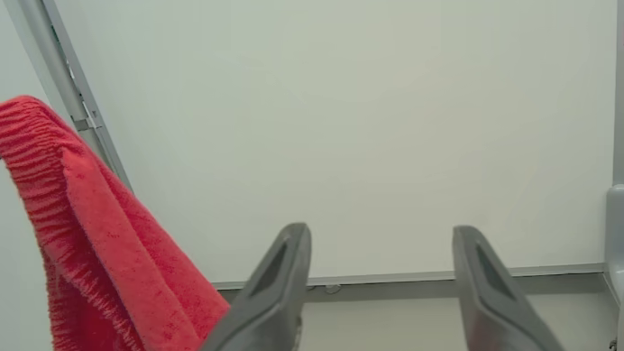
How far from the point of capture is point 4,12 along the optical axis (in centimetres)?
75.4

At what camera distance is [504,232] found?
0.779 metres

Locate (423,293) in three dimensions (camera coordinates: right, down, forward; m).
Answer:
(0.240, 0.256, 0.921)

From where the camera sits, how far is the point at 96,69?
91.3 centimetres

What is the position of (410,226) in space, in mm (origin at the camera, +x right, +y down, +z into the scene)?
(191, 100, 834)

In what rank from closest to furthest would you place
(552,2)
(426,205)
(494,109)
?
(552,2)
(494,109)
(426,205)

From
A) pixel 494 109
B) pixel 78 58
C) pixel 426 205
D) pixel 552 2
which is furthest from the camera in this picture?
pixel 78 58

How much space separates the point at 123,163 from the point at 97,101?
0.133 metres

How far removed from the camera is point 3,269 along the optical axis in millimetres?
710

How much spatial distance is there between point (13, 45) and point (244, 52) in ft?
1.187

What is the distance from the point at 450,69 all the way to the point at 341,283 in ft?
1.615

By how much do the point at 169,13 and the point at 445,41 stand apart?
482mm

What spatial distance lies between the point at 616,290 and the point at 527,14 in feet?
1.551

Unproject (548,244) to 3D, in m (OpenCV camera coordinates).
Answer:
(0.435, 0.127, 0.761)

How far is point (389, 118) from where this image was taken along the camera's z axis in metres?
0.771

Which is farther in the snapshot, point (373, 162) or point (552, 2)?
point (373, 162)

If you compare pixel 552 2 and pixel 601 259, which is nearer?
pixel 552 2

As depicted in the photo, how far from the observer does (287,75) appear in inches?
31.43

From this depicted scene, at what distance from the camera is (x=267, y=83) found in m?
0.817

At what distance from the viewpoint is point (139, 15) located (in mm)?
842

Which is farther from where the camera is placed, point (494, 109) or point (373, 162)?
point (373, 162)

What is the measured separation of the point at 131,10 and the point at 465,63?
0.595 meters

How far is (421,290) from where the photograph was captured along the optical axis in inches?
36.80
